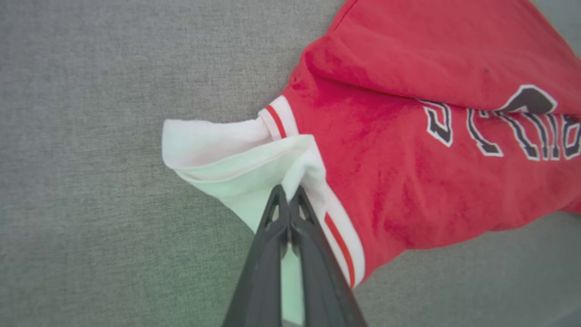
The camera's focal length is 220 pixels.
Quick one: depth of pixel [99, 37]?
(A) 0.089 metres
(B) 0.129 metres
(B)
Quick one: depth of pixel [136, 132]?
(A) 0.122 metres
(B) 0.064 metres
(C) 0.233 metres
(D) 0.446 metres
(A)
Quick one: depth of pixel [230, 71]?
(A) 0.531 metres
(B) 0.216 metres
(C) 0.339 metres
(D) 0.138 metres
(D)
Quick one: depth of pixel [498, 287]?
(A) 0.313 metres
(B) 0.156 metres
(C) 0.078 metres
(B)
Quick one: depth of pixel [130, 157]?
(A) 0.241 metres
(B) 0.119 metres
(B)
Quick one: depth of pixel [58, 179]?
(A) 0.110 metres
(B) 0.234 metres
(A)
